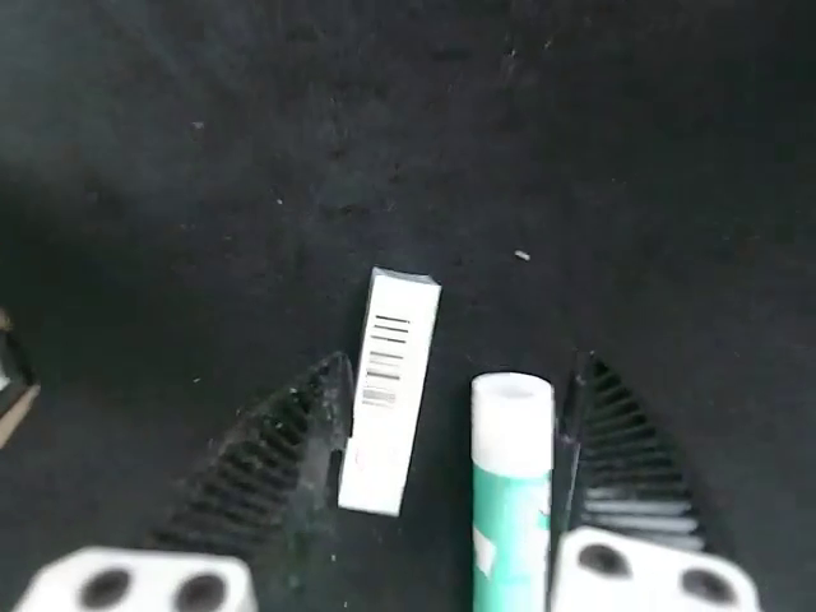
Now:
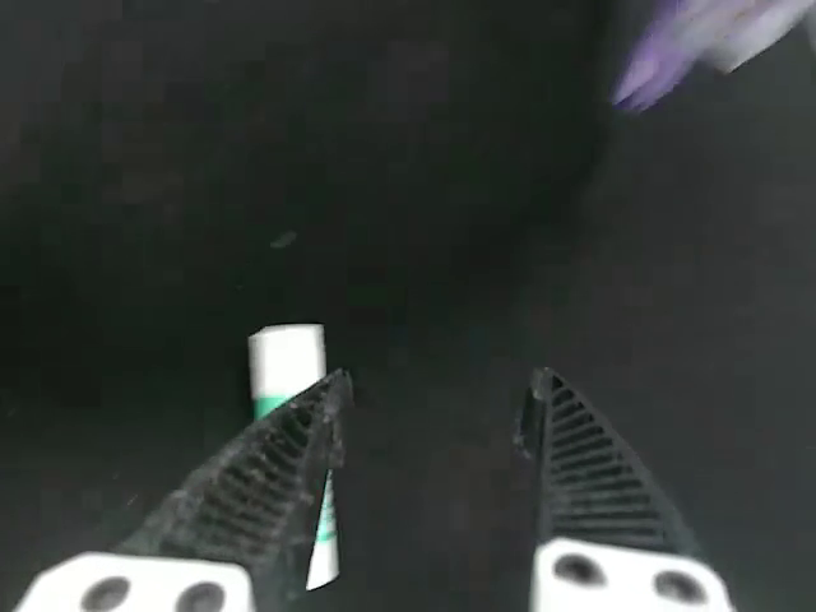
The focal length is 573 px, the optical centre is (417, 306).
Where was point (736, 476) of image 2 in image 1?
out of view
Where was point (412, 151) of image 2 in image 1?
[721, 115]
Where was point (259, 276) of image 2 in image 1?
[485, 310]
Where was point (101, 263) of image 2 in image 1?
[297, 297]
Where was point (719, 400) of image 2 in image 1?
out of view
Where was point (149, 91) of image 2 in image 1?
[352, 51]
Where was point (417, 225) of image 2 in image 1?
[711, 232]
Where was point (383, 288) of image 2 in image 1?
[647, 325]
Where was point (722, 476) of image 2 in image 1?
out of view
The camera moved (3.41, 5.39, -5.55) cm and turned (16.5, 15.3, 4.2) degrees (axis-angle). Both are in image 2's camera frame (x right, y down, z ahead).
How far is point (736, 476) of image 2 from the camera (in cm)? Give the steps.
In image 1: out of view, so can't triangulate
Estimated depth ≈ 26.1 cm
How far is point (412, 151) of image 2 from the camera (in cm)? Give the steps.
In image 1: (721, 115)
Lens distortion: small
Corrected for the turn = (721, 115) rotated by (-16.5, -15.3, -4.2) degrees = (528, 283)
Parallax in y = 283 - 151 = 132 px
Pixels from centre = 283 - 306 = -23 px
Depth = (focal length × move down - pixels from centre × move ahead) / parallax = (573 × 5.39 - (-23) × (-5.55)) / 132 = (3088.47 - 127.65) / 132 = 2960.82 / 132 = 22.4 cm
